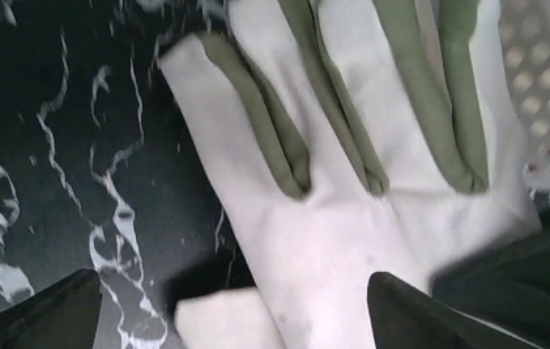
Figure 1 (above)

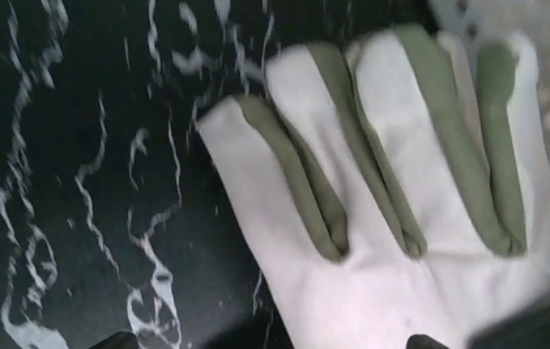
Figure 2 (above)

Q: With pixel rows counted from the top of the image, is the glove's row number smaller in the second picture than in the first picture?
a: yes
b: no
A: b
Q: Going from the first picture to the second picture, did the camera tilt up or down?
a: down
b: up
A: b
